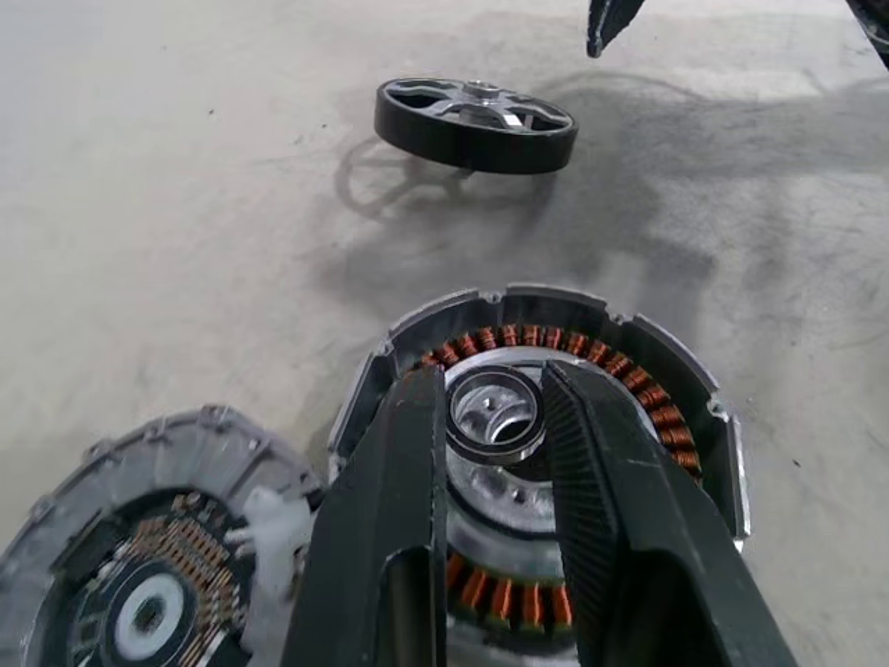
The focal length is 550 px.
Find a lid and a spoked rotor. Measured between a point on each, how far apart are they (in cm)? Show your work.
Lid: pixel (138, 584), depth ≈ 12.2 cm
Spoked rotor: pixel (477, 124), depth ≈ 19.9 cm
Offset across the image ≈ 15.6 cm
Depth offset = 19.9 - 12.2 = 7.7 cm
Total distance = √(offset across the image² + depth offset²) = √(15.6² + 7.7²) = 17.4 cm
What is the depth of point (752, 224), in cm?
21.0
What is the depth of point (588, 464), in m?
0.073
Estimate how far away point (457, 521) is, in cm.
11.8
